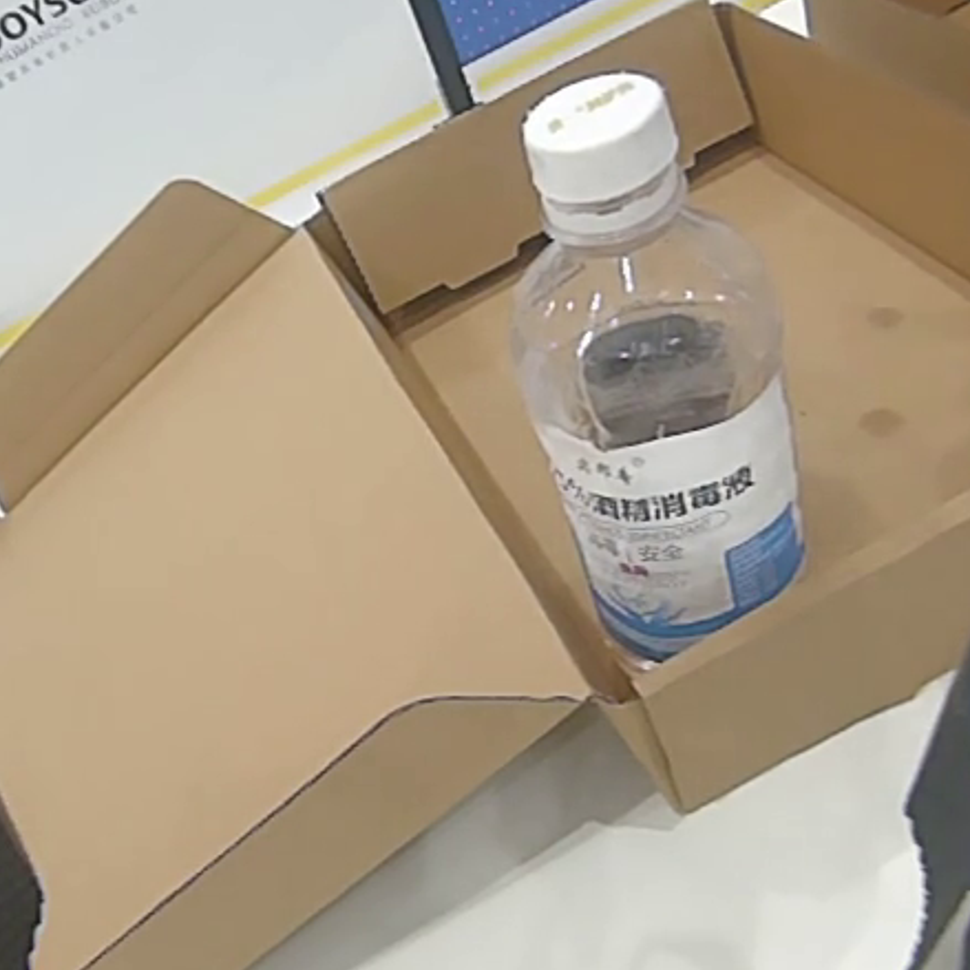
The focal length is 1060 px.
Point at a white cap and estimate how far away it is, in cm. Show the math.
Position in the image: (602, 142)
Edges: (531, 174), (677, 132)
Size in pixels = √((677 - 531)² + (174 - 132)²) = 152 px
Actual size ≈ 3.1 cm
Distance from the camera = focal length · actual size / size in pixels = 1060 · 3.1 / 152 = 21.6 cm
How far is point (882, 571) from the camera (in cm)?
26.3
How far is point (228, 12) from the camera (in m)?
2.21
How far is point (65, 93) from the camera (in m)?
2.22
